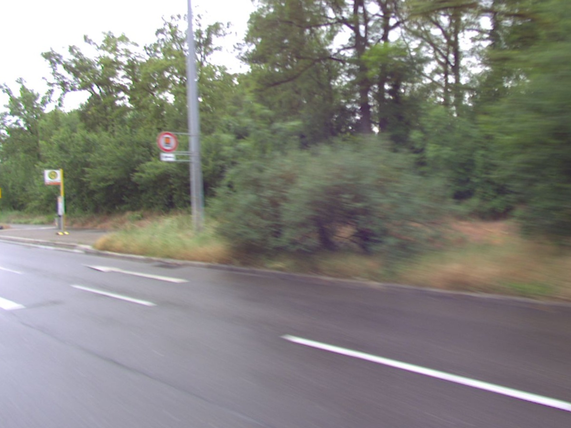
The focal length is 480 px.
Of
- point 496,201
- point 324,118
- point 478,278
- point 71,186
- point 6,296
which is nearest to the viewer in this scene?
point 478,278

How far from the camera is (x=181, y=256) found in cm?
1267

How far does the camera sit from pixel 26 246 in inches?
845

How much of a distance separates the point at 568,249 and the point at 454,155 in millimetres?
8535

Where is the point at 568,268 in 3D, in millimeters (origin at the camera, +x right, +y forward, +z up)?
(4049, 6510, -762)

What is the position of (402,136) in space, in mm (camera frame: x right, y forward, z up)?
(5461, 21779, 3506)

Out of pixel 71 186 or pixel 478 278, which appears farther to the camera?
pixel 71 186

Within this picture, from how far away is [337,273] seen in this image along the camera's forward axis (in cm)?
903

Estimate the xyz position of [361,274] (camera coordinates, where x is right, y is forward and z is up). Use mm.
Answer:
(1398, 8606, -1074)

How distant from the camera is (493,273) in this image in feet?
22.9

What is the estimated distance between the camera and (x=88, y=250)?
16766 mm

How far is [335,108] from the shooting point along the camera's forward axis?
22461 mm

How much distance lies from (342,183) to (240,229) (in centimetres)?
288

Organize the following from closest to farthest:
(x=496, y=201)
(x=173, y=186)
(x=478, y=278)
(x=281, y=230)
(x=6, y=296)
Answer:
1. (x=478, y=278)
2. (x=6, y=296)
3. (x=281, y=230)
4. (x=496, y=201)
5. (x=173, y=186)

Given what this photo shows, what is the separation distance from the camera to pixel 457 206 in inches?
381

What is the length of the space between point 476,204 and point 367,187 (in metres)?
5.91

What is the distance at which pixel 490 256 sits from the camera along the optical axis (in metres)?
7.74

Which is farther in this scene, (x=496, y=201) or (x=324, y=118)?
(x=324, y=118)

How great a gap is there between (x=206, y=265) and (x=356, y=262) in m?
4.38

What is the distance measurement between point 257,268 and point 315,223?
1.93 meters

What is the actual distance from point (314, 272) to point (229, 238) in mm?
3248

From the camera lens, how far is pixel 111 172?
30.8m

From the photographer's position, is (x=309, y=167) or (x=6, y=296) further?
(x=309, y=167)
